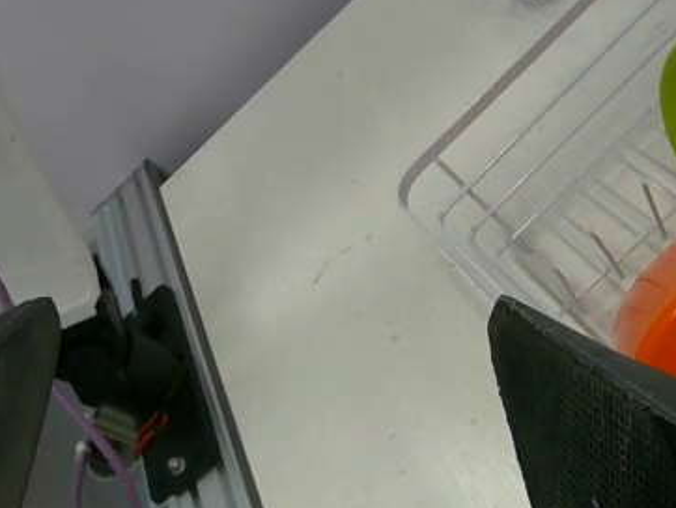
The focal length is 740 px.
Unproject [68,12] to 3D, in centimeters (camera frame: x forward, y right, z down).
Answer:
(68.1, -26.3, -23.5)

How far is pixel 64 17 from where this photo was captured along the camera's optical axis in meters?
0.683

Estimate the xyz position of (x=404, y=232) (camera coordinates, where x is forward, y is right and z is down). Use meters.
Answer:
(0.564, 0.049, -0.017)

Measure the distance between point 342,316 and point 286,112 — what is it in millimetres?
250

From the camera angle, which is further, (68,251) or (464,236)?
(464,236)

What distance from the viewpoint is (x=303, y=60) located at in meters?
0.743

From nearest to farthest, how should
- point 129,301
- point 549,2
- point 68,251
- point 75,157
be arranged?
point 68,251 < point 549,2 < point 129,301 < point 75,157

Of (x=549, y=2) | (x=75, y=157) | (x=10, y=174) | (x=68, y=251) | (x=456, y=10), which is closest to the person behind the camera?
(x=10, y=174)

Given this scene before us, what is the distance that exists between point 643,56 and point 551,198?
117 millimetres

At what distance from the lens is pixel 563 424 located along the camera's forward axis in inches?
4.54

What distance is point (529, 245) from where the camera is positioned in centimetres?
49.4

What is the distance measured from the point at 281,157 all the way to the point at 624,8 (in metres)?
0.319

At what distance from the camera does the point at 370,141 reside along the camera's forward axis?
2.067 ft

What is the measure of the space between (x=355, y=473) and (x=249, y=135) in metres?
0.375

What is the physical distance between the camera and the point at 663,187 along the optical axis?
456 mm

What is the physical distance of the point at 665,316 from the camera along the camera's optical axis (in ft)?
0.930

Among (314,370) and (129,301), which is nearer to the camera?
(314,370)

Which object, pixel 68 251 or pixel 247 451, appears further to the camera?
pixel 247 451

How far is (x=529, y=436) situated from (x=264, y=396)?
0.462 metres

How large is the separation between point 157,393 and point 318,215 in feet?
0.650

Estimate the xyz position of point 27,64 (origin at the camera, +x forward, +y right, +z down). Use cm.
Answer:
(70.1, -31.2, -19.0)

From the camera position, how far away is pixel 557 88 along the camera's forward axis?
53.6cm

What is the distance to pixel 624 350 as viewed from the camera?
0.316 meters
